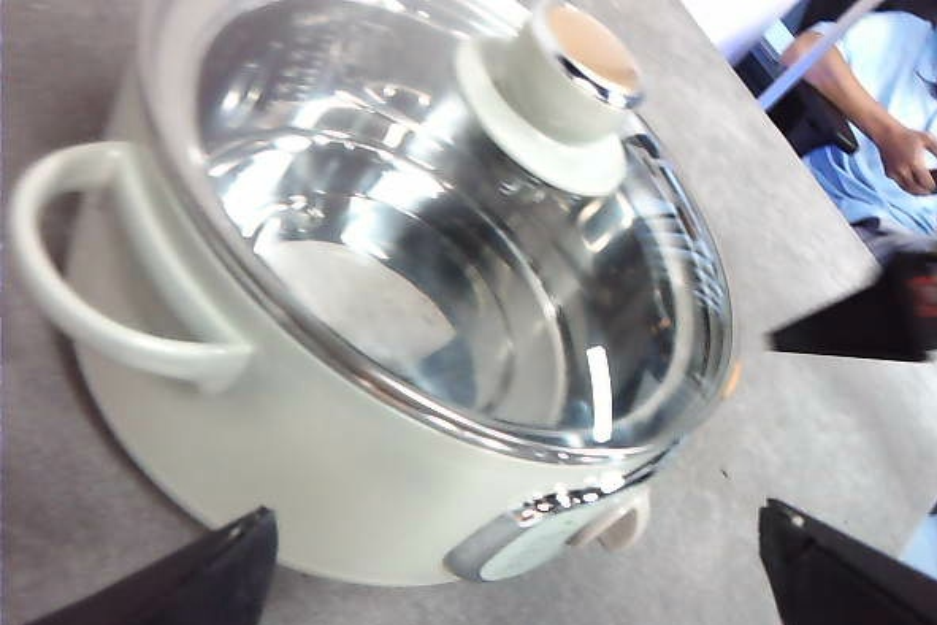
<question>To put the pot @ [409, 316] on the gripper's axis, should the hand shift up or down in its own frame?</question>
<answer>Down</answer>
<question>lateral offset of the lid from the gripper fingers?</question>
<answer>Right by 1.4 centimetres</answer>
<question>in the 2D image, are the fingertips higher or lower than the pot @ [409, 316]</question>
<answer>Lower</answer>
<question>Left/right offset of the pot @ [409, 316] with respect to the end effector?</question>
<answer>Left by 6.0 centimetres</answer>
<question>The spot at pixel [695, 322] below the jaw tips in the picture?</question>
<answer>No</answer>
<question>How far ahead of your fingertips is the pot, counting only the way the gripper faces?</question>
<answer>26.9 centimetres</answer>
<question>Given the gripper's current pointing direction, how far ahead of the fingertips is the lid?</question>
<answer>26.2 centimetres</answer>
